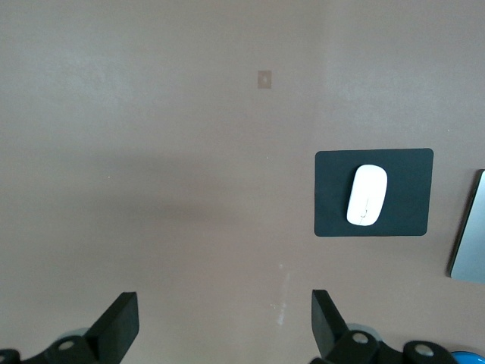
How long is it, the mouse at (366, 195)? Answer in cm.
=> I'd say 10.8 centimetres.
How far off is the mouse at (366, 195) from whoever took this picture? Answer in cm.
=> The camera is 51.4 centimetres from the mouse at (366, 195).
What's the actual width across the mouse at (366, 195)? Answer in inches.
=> Something like 2.3 inches.
